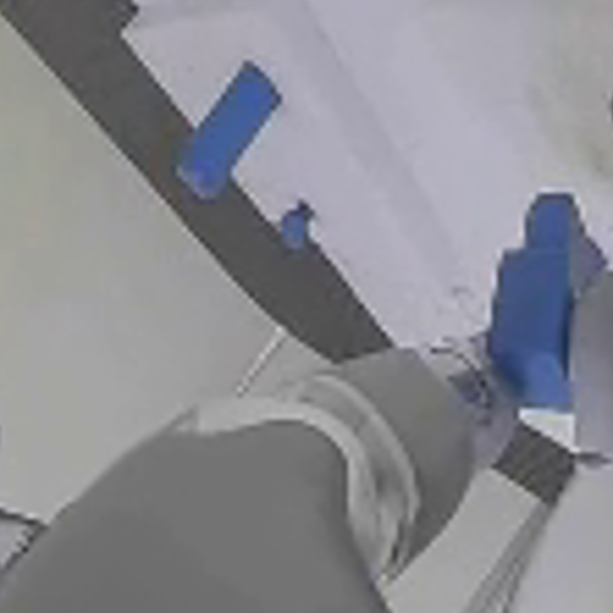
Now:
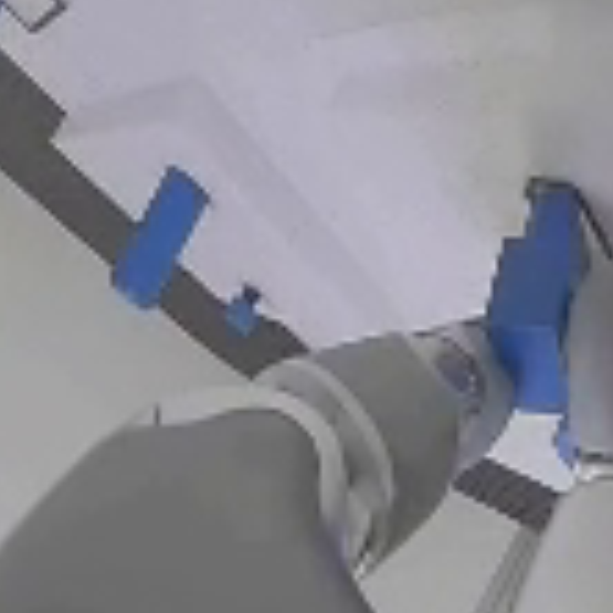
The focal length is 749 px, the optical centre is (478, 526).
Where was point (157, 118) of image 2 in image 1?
[240, 9]
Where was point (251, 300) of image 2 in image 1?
[303, 219]
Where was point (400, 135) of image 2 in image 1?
[493, 38]
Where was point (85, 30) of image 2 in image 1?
out of view
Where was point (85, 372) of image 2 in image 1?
[118, 292]
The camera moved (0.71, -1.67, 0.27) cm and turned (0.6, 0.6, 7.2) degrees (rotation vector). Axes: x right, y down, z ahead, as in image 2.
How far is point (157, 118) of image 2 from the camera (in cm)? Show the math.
Match in image 1: (240, 9)
Lens distortion: too large to triangulate
Depth ~ 19.1 cm
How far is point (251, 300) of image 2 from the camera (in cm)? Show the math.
Match in image 1: (303, 219)
Lens distortion: too large to triangulate
Depth ~ 28.6 cm
